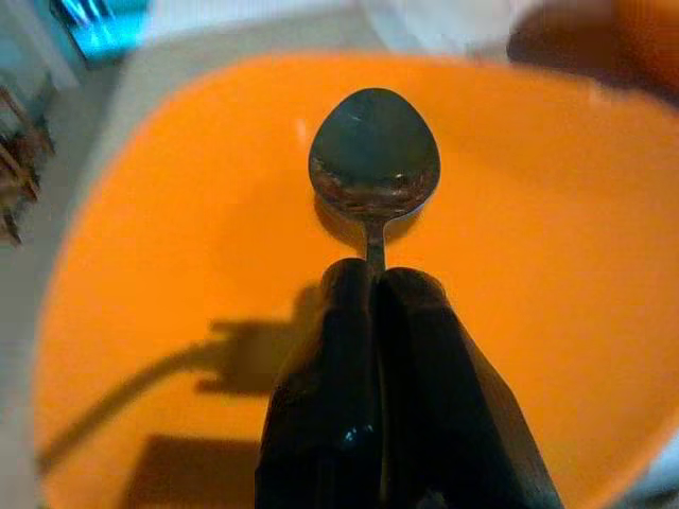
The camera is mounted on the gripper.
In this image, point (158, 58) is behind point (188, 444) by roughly 18.8 cm.
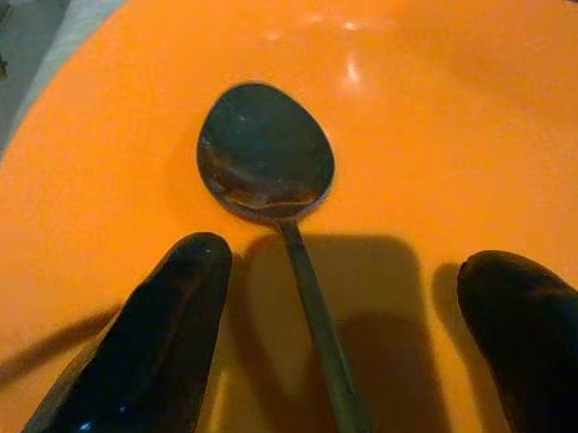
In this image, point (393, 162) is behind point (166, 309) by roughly 7.4 cm.
